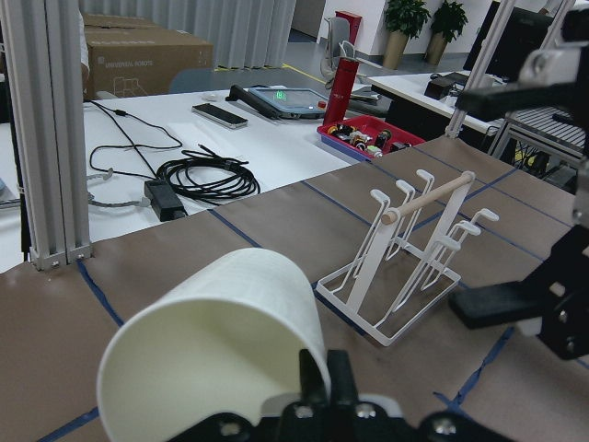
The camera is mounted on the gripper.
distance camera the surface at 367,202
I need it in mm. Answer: 889
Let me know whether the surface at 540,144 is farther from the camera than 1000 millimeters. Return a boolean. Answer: True
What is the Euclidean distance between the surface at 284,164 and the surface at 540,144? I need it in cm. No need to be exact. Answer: 114
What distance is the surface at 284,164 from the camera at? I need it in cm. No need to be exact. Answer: 113
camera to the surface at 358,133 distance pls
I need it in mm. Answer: 1312
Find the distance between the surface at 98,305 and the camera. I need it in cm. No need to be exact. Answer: 51
